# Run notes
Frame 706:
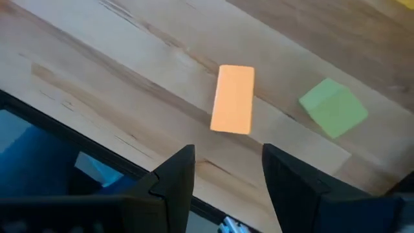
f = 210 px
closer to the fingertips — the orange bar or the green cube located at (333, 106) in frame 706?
The orange bar.
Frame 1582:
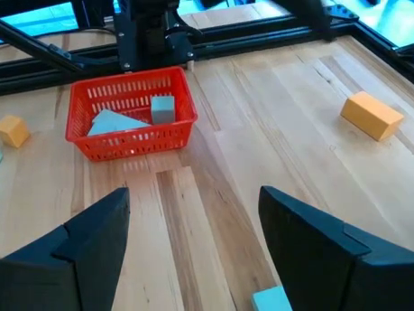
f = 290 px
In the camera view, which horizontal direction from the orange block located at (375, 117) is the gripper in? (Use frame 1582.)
Left.
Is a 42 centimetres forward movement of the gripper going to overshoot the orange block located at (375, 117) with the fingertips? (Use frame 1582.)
Yes.
